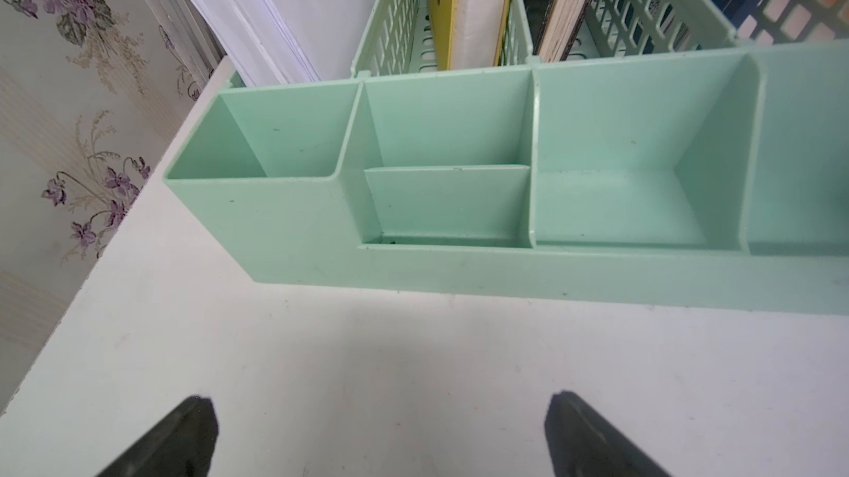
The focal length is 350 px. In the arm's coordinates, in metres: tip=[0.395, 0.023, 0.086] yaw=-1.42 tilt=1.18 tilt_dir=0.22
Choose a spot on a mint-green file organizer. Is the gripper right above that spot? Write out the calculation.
Mint-green file organizer: at (483, 270)
Where the gripper would land: (415, 455)
Error right in the image ≈ 0.040 m
Error up in the image ≈ 0.067 m
Image right, in the arm's axes = (cos(yaw), sin(yaw)) = (cos(-1.42), sin(-1.42)) = (0.150, -0.989)
Image up, in the arm's axes = (-sin(yaw), cos(yaw)) = (0.989, 0.150)
Move = error right × image right + error up × image up = 0.040 × (0.150, -0.989) + 0.067 × (0.989, 0.150) = (0.072, -0.030) m
Target = tip + move = (0.395, 0.023) + (0.072, -0.030) = (0.467, -0.007) m
Length of the move = √(0.072² + (-0.030)²) = 0.078 m
Lined up (within 0.02 m)? 0.078 ≥ 0.02, so no
